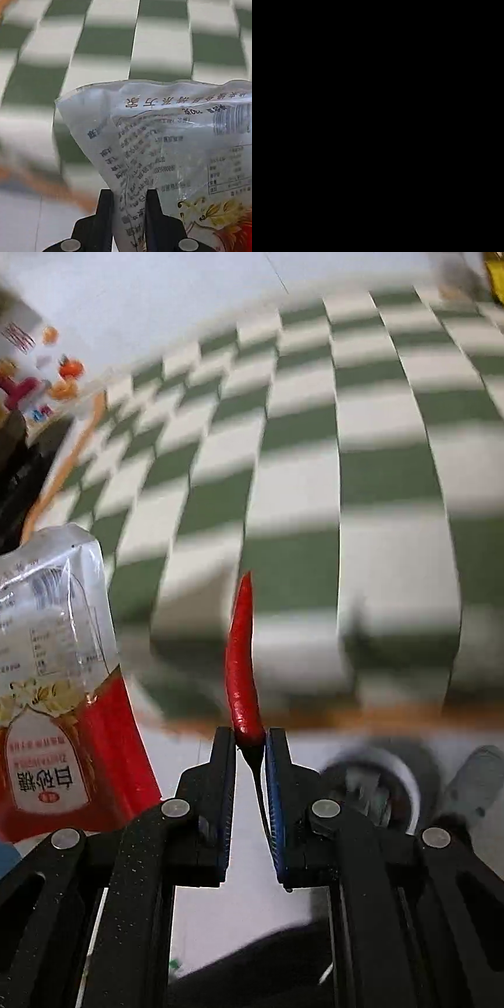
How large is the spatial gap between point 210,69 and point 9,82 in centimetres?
24.8

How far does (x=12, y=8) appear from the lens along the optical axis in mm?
364

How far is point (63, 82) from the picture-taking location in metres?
0.28

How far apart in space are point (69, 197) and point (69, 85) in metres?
0.19

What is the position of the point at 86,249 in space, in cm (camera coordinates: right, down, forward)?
(-1.3, 4.1, 7.6)

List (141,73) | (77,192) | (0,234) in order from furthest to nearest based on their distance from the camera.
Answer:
1. (0,234)
2. (77,192)
3. (141,73)

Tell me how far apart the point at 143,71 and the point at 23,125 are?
14.9 centimetres

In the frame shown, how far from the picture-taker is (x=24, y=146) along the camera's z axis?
27.8 centimetres

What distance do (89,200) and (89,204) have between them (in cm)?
1.9

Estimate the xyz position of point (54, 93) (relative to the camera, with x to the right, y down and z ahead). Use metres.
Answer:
(-0.081, -0.037, 0.278)

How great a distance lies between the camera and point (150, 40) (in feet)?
1.02

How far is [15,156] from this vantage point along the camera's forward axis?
0.30m

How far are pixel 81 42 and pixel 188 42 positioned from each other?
0.14 meters

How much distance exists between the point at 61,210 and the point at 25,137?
80.0 cm

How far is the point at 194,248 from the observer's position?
7.2 centimetres

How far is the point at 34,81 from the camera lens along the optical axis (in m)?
0.29

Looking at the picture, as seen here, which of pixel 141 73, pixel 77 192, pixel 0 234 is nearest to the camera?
pixel 141 73

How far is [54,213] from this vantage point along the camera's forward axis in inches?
38.27

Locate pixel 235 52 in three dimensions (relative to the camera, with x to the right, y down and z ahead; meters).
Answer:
(0.142, -0.096, 0.296)

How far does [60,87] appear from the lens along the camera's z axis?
0.922 ft

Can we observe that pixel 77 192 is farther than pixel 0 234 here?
No
